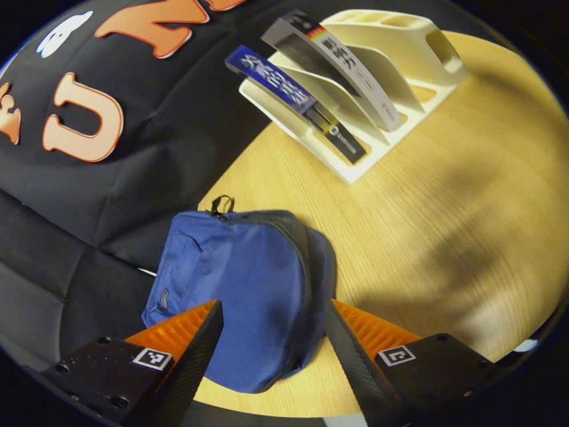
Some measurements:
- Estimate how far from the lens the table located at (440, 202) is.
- 200 mm
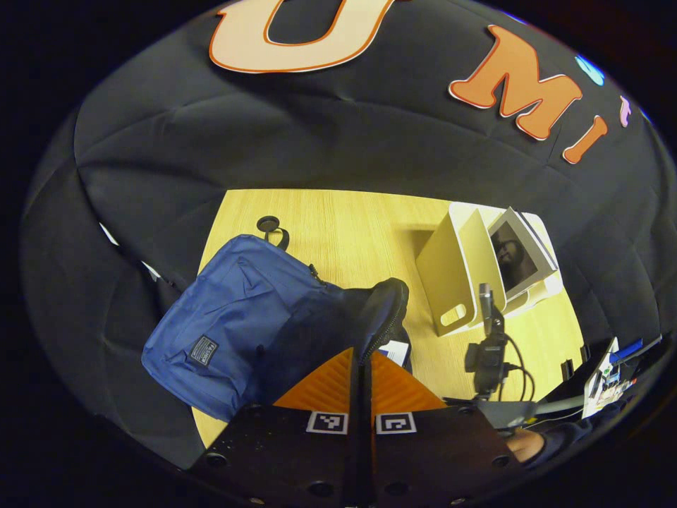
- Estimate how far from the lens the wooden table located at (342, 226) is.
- 571 mm
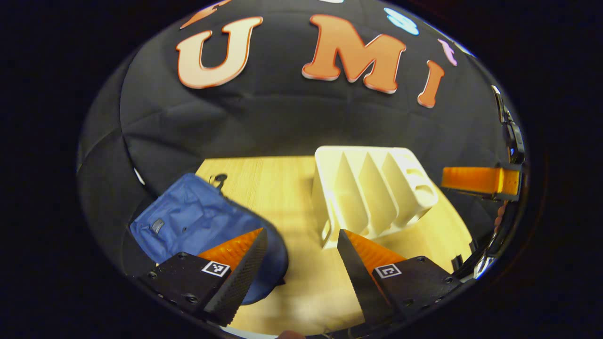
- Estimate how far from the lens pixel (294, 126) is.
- 546 mm
